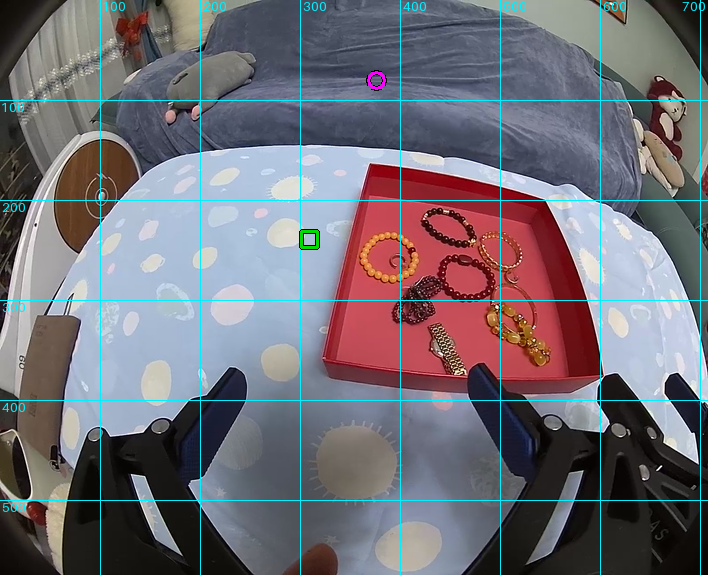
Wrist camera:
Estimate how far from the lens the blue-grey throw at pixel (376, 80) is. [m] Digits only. 0.833
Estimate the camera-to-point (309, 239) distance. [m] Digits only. 0.299
